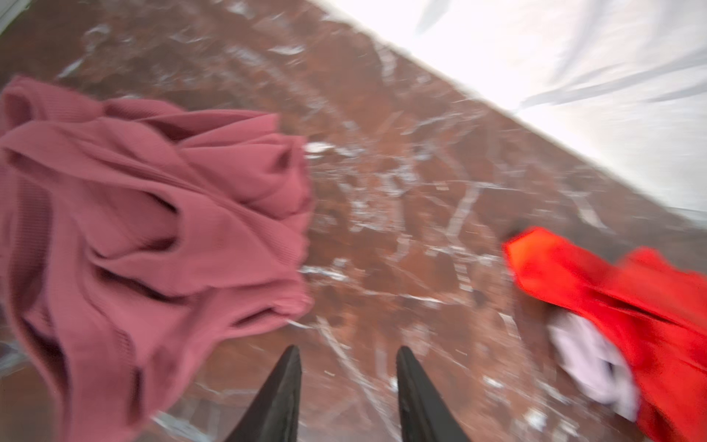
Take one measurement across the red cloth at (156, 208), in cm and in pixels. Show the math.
Physical size ≈ 20.8 cm
Edge pixels: (156, 100), (156, 410)
Size in the image = 410 - 100 = 310 px
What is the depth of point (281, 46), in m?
0.27
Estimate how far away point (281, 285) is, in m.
0.18
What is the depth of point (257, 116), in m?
0.20
